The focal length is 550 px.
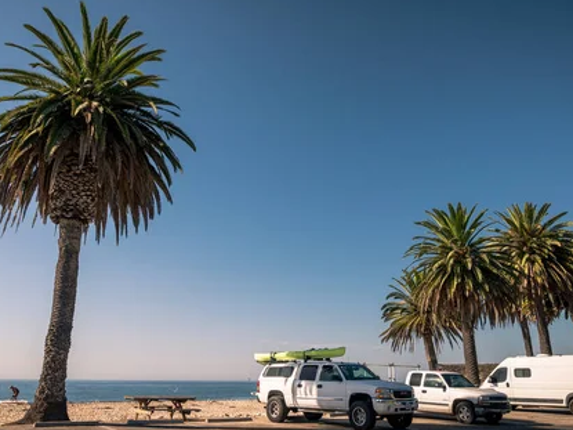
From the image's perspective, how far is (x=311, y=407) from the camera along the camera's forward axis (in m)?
19.4

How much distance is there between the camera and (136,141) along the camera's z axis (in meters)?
21.0

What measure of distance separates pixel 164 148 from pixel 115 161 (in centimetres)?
213

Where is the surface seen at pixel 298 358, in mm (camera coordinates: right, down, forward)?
(506, 6109, 23462)

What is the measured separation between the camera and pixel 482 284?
3324cm

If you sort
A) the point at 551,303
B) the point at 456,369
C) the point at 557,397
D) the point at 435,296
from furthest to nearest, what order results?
1. the point at 456,369
2. the point at 551,303
3. the point at 435,296
4. the point at 557,397

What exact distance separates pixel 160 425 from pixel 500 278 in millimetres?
23587

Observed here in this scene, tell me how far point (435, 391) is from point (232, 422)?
906 cm

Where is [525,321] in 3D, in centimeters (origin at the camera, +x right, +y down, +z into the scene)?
(1796, 799, 4220)

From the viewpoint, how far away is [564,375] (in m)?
26.5

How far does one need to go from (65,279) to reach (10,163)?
4598 mm

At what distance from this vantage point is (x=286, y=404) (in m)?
20.2

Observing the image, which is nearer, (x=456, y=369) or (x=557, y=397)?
(x=557, y=397)

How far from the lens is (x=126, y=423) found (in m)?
18.3

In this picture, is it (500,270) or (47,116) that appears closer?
(47,116)

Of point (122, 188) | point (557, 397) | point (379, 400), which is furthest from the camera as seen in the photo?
point (557, 397)

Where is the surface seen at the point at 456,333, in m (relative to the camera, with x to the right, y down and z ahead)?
(13.53, 9.47, 44.54)

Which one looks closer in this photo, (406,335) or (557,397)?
(557,397)

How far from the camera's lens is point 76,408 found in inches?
1690

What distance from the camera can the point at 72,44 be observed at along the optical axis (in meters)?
20.2

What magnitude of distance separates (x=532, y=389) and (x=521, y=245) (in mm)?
14597

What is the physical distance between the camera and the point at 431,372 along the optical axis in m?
24.3

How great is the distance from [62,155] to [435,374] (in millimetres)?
17780
